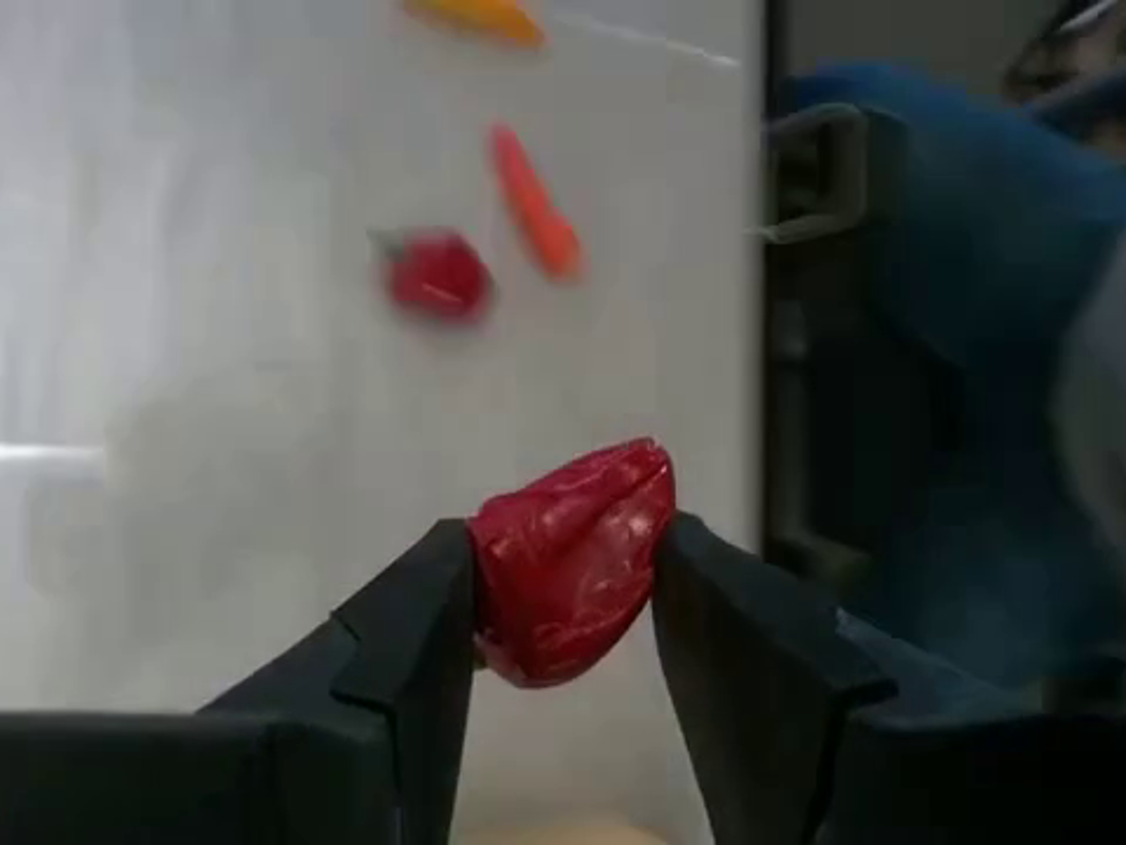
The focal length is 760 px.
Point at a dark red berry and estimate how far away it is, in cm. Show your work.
Pixel: (575, 559)
Edge pixels: (538, 479), (615, 642)
Apparent size = √((615 − 538)² + (642 − 479)²) = 180 px
Real size ≈ 2.4 cm
Distance = focal length × real size ÷ apparent size = 760 × 2.4 ÷ 180 = 10.1 cm
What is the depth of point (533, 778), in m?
0.267
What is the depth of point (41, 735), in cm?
3.5
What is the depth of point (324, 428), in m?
0.241
